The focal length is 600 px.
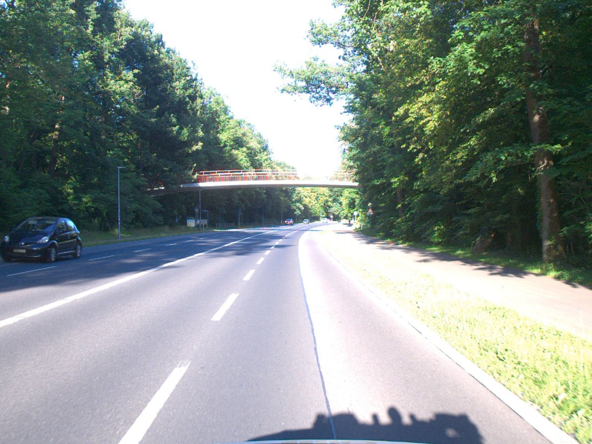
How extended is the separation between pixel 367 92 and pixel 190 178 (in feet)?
115

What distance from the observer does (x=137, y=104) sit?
5890 centimetres

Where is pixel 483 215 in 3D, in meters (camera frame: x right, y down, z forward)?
(7.19, -0.23, 22.90)

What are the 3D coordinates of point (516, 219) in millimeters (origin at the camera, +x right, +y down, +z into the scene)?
(8533, -71, 23125)

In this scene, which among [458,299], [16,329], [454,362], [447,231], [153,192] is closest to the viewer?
[454,362]

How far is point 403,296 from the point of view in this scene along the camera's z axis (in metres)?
11.8

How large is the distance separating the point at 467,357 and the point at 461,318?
2191 millimetres

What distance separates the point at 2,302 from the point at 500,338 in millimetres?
8345

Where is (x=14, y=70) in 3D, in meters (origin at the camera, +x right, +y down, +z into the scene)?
(-10.79, -5.56, 22.91)

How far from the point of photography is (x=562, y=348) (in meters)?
6.77

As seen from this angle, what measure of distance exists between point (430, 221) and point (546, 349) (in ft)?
95.5

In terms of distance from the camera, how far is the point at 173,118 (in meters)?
63.9

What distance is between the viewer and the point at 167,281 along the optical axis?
1422 cm

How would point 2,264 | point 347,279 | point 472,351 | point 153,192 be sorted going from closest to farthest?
point 472,351, point 347,279, point 2,264, point 153,192

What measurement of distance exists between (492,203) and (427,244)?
7970 mm

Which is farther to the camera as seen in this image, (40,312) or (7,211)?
(7,211)

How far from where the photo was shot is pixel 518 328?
7900mm

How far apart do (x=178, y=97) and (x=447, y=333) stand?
57.9 metres

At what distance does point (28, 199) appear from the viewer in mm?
39314

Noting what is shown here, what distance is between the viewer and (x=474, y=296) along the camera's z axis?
11399 millimetres

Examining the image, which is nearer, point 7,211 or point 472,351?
point 472,351

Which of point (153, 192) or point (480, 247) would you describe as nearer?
point (480, 247)

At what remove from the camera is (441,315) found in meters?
9.56
